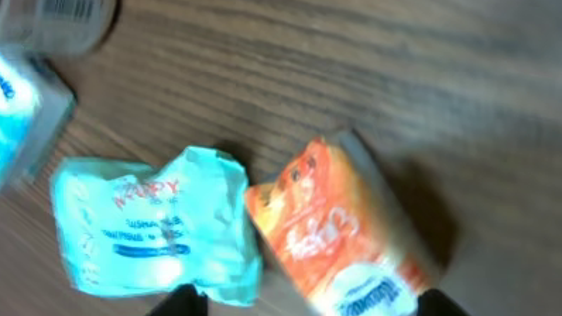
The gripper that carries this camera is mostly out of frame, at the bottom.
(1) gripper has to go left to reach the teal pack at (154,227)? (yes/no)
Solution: yes
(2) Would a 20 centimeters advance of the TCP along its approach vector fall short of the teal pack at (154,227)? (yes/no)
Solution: no
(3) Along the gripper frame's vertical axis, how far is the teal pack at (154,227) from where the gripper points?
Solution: 5.0 centimeters down
